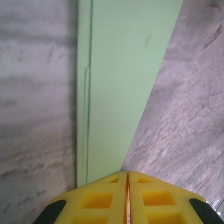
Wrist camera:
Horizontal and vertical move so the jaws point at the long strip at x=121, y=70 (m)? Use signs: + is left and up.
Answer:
(0.002, 0.055)
